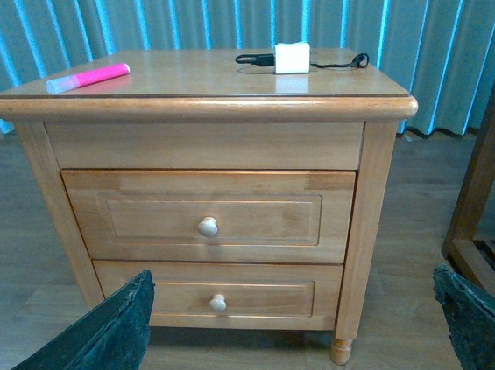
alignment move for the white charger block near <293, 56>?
3.2 centimetres right, 0.5 centimetres up.
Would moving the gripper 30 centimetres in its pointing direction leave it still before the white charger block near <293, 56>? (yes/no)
Yes.
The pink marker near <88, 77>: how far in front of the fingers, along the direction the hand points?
37.2 centimetres.
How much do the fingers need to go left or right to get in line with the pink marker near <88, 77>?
22.5 centimetres left.
